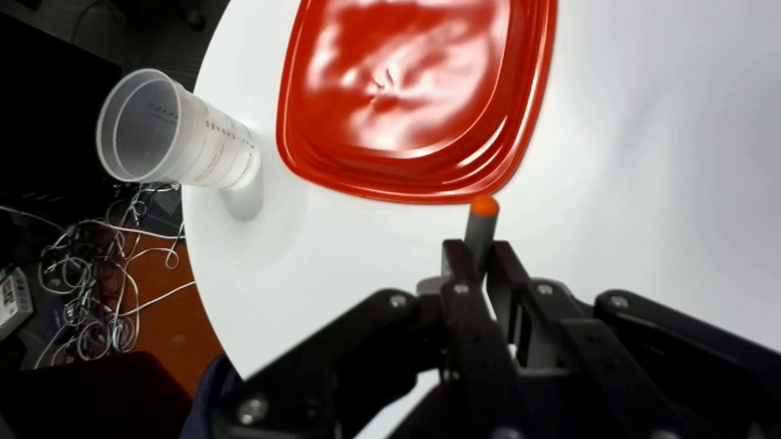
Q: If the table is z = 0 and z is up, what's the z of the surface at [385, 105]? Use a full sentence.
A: The surface at [385, 105] is 0.023 m above the table.
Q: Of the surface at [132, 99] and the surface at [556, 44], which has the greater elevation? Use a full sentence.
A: The one that's higher is the surface at [132, 99].
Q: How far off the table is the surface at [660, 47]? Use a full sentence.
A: The surface at [660, 47] is 0.000 m above the table.
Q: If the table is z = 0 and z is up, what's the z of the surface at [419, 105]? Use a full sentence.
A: Measured up from the table, the surface at [419, 105] is at 0.022 m.
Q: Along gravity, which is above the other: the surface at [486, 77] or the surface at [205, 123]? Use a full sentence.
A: Of the surface at [486, 77] and the surface at [205, 123], the surface at [205, 123] is higher.
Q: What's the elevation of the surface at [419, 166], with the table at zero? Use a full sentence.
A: Relative to the table, the height of the surface at [419, 166] is 0.016 m.
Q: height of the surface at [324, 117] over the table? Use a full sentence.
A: Measured up from the table, the surface at [324, 117] is at 0.023 m.
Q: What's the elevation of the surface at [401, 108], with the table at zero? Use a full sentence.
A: The surface at [401, 108] is 0.022 m above the table.
